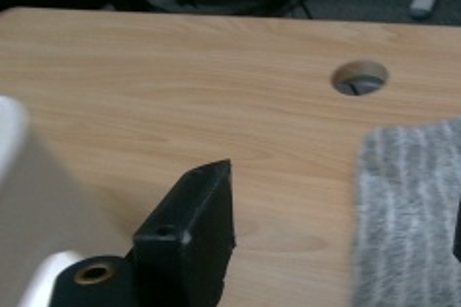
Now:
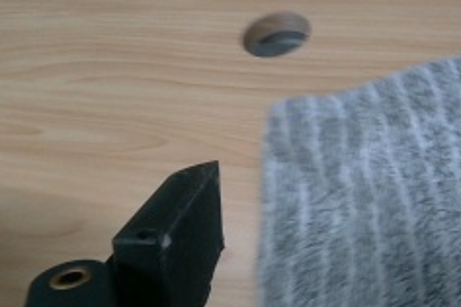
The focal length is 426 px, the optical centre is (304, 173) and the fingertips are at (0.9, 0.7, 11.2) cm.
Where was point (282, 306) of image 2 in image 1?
[375, 278]
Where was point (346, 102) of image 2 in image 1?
[426, 134]
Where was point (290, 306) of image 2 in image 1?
[381, 279]
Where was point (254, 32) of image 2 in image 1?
[341, 74]
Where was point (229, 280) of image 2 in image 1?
[322, 262]
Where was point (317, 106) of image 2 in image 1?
[405, 134]
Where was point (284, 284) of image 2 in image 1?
[377, 263]
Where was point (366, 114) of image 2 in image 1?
[441, 144]
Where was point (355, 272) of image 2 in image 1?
[432, 259]
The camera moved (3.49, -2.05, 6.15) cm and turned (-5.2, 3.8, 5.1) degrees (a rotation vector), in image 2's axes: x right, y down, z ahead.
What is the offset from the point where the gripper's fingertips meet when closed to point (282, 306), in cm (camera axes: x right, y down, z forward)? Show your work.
Match in image 1: (375, 278)
Lens distortion: small
With the camera's turn undone = (375, 278) rotated by (5.2, -3.8, -5.1) degrees = (352, 232)
Shift in y = 232 - 306 = -74 px
Pixels from centre = 232 - 173 = 59 px
Depth = (focal length * move down - pixels from centre * move ahead) / shift = (426 * (-2.05) - 59 * 6.15) / (-74) = (-873.3 - 362.85) / (-74) = -1236.15 / (-74) = 16.7 cm
Right of the camera = (x - centre x) * depth / focal length = (282 - 304) * 16.7 / 426 = -0.9 cm
Down from the camera = (y - centre y) * depth / focal length = (306 - 173) * 16.7 / 426 = 5.2 cm
From the fingertips = (right, down, depth) - fingertips = (-0.9, 5.2, 16.7) - (0.9, 0.7, 11.2) = (-1.8, 4.5, 5.5) cm
Is that point where the fingertips would close? no
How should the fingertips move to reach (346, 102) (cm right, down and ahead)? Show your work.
Match in image 1: (426, 134)
Lens distortion: small
With the camera's turn undone = (426, 134) rotated by (5.2, -3.8, -5.1) degrees = (392, 86)
Shift in x = 392 - 346 = 46 px
Pixels from centre = 392 - 304 = 88 px
Depth = (focal length * move right - pixels from centre * move ahead) / shift = (426 * 3.49 - 88 * 6.15) / 46 = (1486.74 - 541.2) / 46 = 945.54 / 46 = 20.6 cm
Right of the camera = (x - centre x) * depth / focal length = (346 - 304) * 20.6 / 426 = 2.0 cm
Down from the camera = (y - centre y) * depth / focal length = (102 - 173) * 20.6 / 426 = -3.4 cm
From the fingertips = (right, down, depth) - fingertips = (2.0, -3.4, 20.6) - (0.9, 0.7, 11.2) = (1.1, -4.1, 9.4) cm
Is that point where the fingertips would close? no
